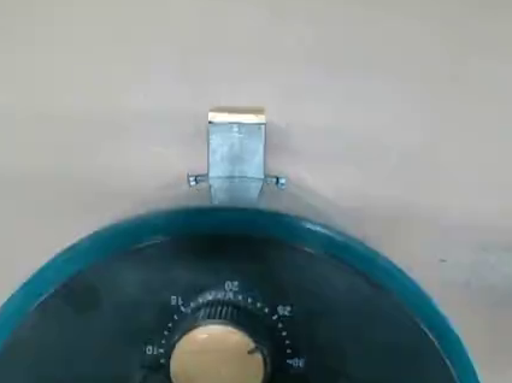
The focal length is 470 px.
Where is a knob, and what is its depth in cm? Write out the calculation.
Location: (218, 364)
Opposite edges: (170, 359), (266, 359)
Span in pixels = 266 - 170 = 96 px
Physical span ≈ 3.1 cm
Distance from the camera = focal length · physical span / span in pixels = 470 · 3.1 / 96 = 15.2 cm
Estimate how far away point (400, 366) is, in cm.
17.0
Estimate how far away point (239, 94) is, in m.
0.407
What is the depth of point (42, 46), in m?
0.402
